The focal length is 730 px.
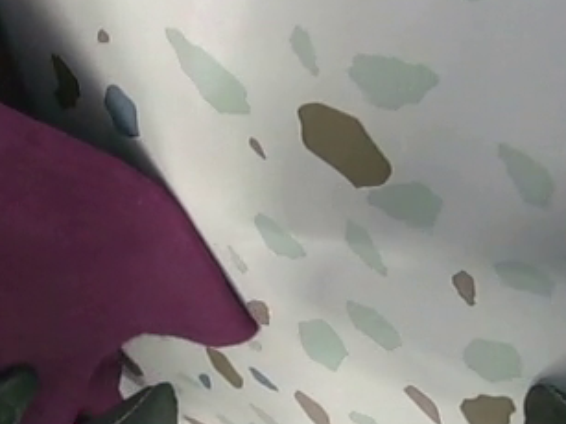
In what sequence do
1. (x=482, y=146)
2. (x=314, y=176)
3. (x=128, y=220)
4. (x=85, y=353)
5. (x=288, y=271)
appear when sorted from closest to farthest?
(x=482, y=146) → (x=314, y=176) → (x=288, y=271) → (x=128, y=220) → (x=85, y=353)

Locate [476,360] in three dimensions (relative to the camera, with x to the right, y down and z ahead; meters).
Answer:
(0.041, 0.031, 0.149)

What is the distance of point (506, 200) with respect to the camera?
118 mm

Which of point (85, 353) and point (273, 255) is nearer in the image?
point (273, 255)

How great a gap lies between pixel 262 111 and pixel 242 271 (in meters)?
0.059

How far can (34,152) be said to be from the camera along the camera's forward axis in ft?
0.605

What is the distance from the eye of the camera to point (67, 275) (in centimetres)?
21.6

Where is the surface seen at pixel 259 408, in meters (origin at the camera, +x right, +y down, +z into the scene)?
(-0.009, 0.069, 0.250)

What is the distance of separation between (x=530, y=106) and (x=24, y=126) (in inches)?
4.81

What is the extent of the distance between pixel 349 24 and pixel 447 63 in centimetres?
1.8

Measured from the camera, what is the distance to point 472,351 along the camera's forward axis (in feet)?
0.485

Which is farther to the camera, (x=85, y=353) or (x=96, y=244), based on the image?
(x=85, y=353)

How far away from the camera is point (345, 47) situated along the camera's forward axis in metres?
0.124

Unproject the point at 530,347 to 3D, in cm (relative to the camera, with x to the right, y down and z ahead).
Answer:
(4.8, 2.6, 13.5)

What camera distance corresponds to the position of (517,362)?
0.460 feet

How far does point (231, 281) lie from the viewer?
8.02 inches

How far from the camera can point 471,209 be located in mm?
125

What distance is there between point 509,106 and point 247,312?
0.388ft

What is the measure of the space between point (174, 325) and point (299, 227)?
78mm

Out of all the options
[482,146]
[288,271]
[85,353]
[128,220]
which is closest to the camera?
[482,146]

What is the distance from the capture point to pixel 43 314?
9.04 inches

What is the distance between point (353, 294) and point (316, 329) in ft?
0.083

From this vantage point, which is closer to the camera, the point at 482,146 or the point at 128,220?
the point at 482,146
